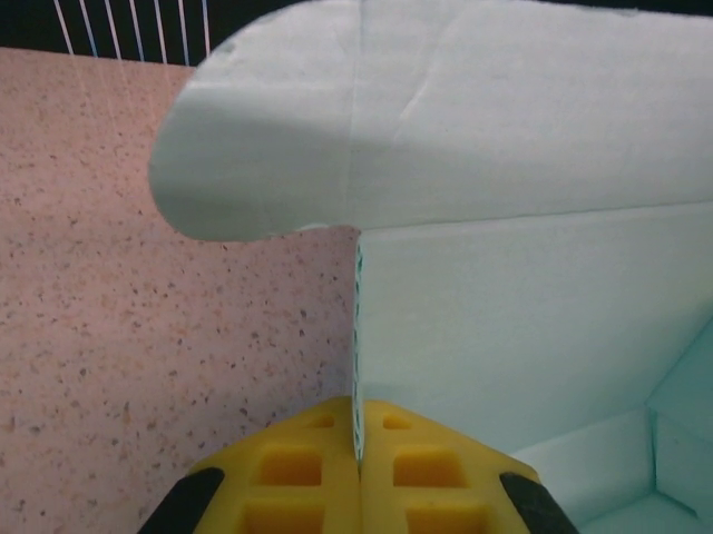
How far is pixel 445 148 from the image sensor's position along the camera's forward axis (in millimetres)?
71

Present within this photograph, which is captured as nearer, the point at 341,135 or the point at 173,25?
the point at 341,135

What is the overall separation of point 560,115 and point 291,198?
0.050 metres

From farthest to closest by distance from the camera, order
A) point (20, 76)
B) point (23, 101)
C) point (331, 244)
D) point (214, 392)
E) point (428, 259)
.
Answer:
point (20, 76) → point (23, 101) → point (331, 244) → point (214, 392) → point (428, 259)

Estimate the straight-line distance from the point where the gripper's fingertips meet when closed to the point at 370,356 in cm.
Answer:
1.5

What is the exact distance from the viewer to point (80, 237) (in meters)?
0.230

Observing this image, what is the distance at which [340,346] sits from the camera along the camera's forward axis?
211 millimetres

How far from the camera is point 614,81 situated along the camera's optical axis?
75 millimetres

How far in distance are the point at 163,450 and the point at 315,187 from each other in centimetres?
14.7

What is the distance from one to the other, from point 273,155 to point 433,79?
0.026m

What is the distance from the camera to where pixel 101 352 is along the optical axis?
189mm

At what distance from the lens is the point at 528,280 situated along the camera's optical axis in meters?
0.105

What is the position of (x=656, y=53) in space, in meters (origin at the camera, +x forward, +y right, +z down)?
(0.074, 0.052, -0.037)

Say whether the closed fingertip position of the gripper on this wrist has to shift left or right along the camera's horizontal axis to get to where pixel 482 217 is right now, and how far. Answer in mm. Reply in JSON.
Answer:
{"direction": "right", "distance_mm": 24}

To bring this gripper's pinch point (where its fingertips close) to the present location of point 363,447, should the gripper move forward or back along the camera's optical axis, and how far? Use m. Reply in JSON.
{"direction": "back", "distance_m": 0.023}

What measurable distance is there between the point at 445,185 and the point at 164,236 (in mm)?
205

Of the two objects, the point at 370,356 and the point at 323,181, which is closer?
the point at 323,181

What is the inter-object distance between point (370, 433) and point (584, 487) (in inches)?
5.67

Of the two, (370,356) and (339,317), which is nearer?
(370,356)

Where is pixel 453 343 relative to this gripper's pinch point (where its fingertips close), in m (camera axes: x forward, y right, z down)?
(0.012, 0.022, -0.016)

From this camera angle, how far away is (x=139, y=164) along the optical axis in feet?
0.917

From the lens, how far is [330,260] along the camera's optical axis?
0.817 feet

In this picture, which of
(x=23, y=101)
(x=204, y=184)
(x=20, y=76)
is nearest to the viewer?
(x=204, y=184)

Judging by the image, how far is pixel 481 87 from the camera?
67 mm

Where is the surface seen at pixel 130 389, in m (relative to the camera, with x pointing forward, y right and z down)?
(0.180, -0.095, 0.052)

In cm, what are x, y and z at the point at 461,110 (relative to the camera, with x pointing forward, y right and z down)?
(6.8, 1.7, -2.4)
